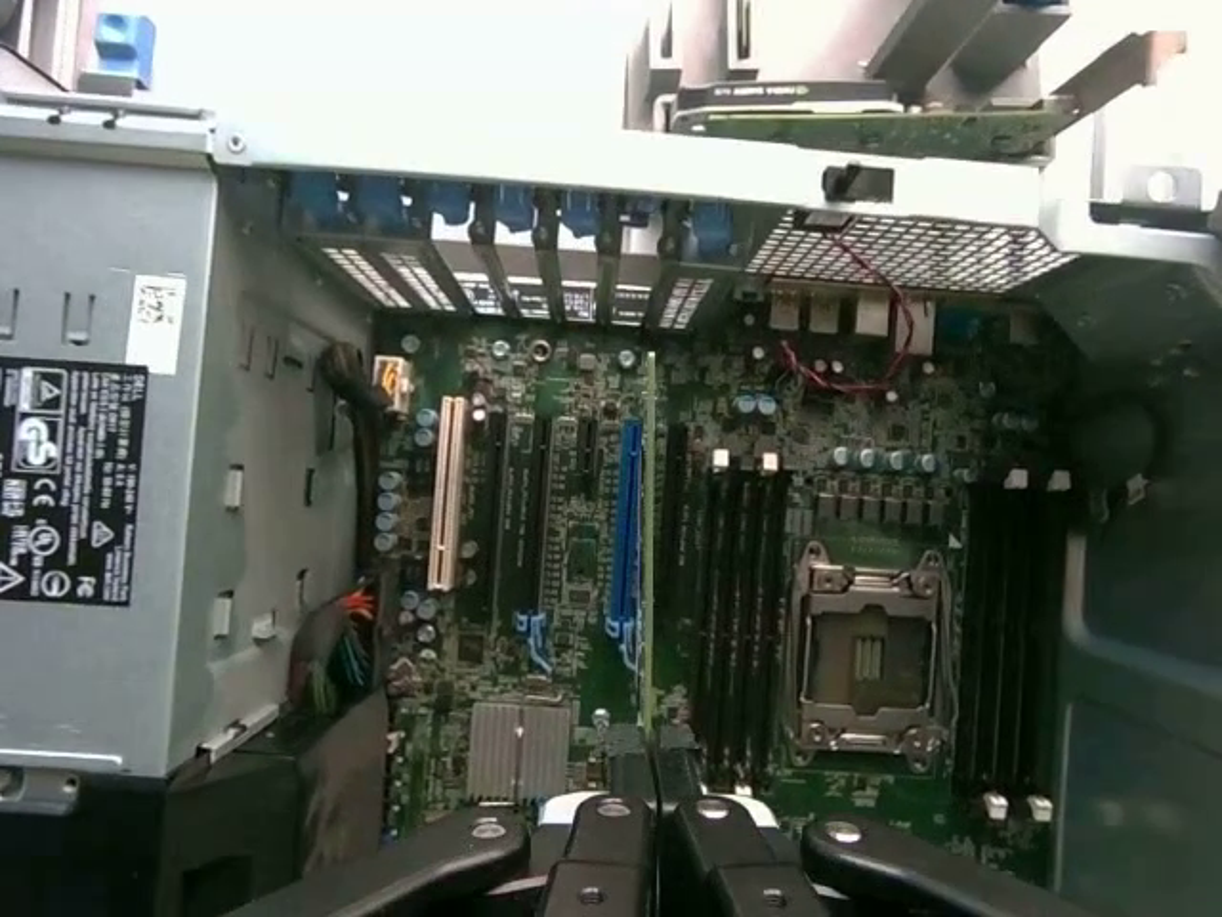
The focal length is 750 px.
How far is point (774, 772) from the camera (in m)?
0.34
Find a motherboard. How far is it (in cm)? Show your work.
Position in the image: (753, 535)
Edge pixels: (380, 552), (1047, 591)
Size in the image = sqrt((1047 - 380)^2 + (591 - 552)^2) = 668 px
Physical size: about 31.1 cm
Depth = focal length * physical size / size in the image = 750 * 31.1 / 668 = 34.9 cm
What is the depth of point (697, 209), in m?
0.23
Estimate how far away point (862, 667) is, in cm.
34.5
